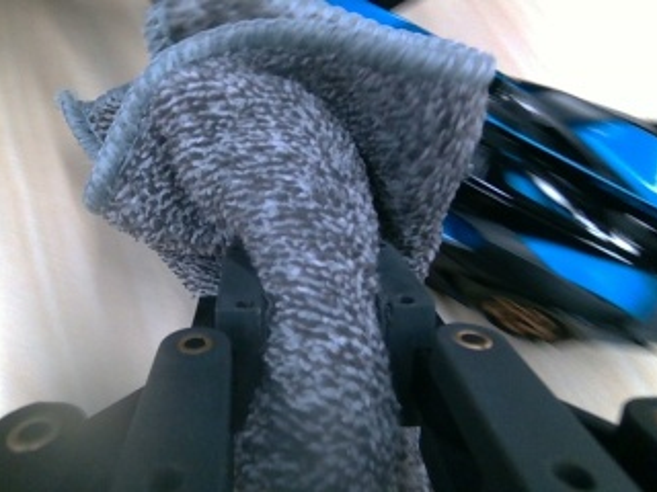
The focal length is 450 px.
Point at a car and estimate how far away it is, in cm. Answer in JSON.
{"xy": [573, 236], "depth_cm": 11.0}
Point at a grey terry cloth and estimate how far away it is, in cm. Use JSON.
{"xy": [286, 138], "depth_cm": 8.3}
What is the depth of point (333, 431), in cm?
6.6
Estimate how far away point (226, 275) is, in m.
0.08
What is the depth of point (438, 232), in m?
0.10
